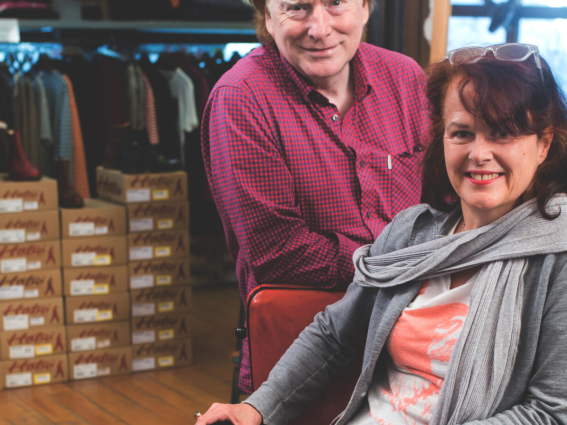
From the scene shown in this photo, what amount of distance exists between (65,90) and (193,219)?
1262 mm

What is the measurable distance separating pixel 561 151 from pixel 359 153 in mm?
647

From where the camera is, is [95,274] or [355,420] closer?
[355,420]

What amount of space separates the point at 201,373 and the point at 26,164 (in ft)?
4.62

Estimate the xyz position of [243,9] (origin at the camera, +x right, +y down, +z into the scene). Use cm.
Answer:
(-28, -143, 545)

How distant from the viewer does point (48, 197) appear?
13.1 feet

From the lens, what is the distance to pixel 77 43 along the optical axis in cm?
578

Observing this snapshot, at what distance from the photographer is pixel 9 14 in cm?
476

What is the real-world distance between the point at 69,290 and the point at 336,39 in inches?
102

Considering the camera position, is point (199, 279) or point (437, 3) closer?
point (437, 3)

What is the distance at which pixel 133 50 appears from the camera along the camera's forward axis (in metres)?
5.87

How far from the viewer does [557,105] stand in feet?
4.53

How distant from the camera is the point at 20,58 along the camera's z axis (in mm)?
5648

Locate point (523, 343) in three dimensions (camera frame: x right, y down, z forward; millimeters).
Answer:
(414, 226, 1331)

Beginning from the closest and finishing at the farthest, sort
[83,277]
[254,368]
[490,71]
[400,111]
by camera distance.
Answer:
[490,71] → [254,368] → [400,111] → [83,277]

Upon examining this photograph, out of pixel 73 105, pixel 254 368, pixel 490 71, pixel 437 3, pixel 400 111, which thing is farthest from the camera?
pixel 73 105

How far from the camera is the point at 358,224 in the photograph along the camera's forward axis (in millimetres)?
1939

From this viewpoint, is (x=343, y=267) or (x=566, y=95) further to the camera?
(x=343, y=267)

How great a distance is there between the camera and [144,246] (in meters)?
4.16

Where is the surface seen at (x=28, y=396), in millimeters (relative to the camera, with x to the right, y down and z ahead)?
(-1247, 902, 3955)

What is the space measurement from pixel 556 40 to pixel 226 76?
60.9 inches

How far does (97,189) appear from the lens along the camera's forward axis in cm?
458

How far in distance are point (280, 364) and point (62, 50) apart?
465 cm
